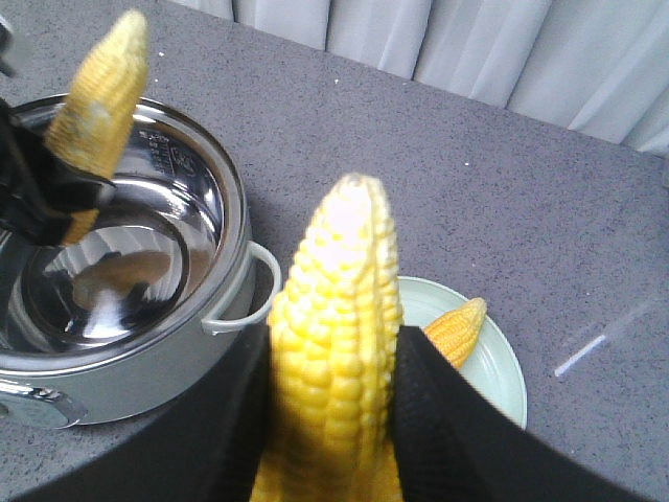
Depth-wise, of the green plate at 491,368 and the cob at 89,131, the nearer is the cob.
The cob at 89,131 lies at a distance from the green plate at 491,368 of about 361 mm.
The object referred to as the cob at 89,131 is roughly 103 mm long.
